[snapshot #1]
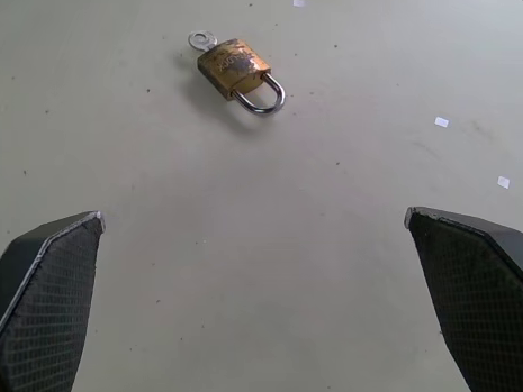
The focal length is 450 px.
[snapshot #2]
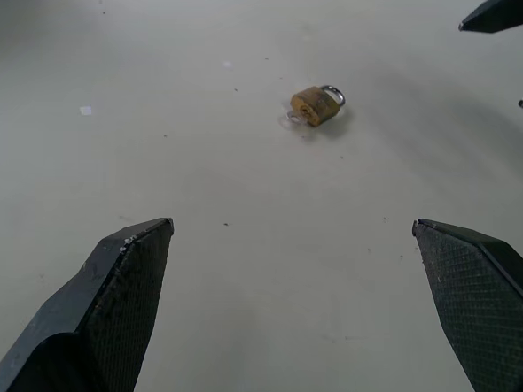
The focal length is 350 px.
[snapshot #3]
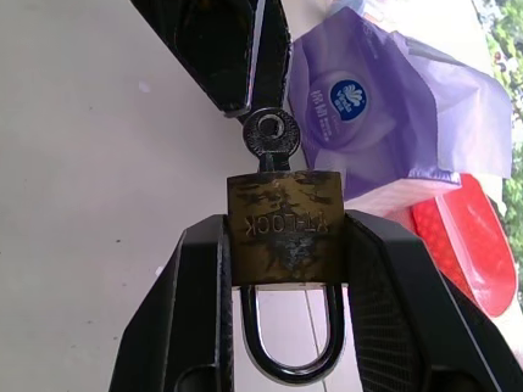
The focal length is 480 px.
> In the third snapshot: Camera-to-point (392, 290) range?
7.0 cm.
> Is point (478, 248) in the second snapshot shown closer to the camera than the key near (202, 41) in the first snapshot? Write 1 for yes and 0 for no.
1
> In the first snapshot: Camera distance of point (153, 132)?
18.8 cm.
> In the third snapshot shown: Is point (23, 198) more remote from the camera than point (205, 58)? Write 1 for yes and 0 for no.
1
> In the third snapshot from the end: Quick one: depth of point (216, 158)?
18.5 cm.
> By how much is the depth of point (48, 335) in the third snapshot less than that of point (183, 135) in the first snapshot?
2.6 cm.
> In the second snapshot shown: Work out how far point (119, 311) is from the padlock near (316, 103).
18.1 cm.
